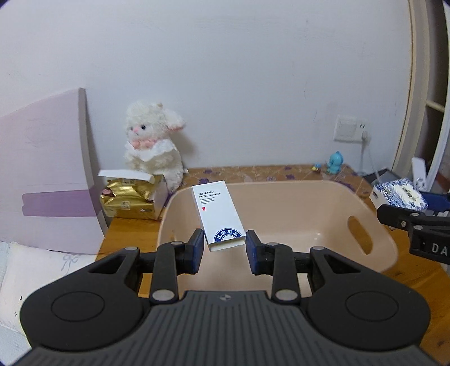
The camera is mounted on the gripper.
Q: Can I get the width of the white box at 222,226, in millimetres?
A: 28 millimetres
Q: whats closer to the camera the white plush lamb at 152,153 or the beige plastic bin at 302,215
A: the beige plastic bin
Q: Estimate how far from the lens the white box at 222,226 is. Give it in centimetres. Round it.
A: 15 centimetres
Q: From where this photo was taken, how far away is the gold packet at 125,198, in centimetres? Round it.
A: 42 centimetres
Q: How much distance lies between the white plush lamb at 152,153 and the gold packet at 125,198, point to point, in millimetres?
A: 121 millimetres
